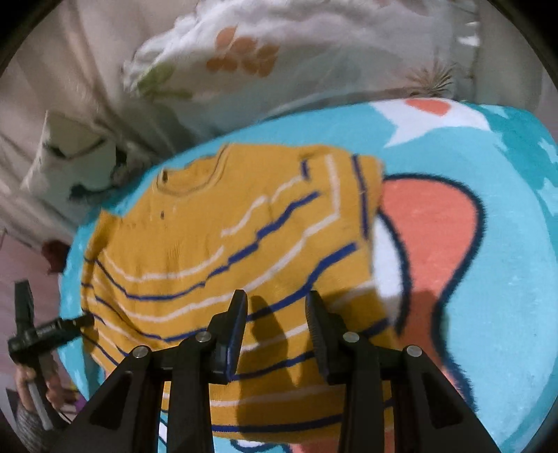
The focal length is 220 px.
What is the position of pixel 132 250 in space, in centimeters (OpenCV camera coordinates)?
(-17.1, 1.3, 21.7)

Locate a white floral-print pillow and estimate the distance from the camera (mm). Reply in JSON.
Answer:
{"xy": [296, 63], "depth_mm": 174}

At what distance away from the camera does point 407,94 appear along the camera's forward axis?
0.623 ft

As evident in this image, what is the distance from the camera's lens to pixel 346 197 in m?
0.148

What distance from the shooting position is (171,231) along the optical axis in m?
0.205

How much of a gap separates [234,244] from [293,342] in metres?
0.088

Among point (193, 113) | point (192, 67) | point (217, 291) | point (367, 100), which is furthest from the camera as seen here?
point (193, 113)

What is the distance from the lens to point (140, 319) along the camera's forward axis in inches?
6.89

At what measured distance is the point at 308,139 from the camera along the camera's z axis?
0.221 metres

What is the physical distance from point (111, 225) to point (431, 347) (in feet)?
1.251

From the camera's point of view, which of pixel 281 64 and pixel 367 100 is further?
pixel 367 100

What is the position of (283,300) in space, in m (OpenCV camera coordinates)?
(0.005, 0.039, 0.134)

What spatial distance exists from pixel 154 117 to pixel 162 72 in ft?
0.473

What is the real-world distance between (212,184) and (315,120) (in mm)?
144

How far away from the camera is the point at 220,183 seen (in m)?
0.216

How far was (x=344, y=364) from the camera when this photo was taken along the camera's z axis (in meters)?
0.065

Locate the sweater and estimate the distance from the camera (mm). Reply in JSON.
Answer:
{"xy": [216, 251], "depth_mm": 176}

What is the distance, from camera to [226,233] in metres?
0.180

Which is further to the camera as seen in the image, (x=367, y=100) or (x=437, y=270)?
(x=367, y=100)
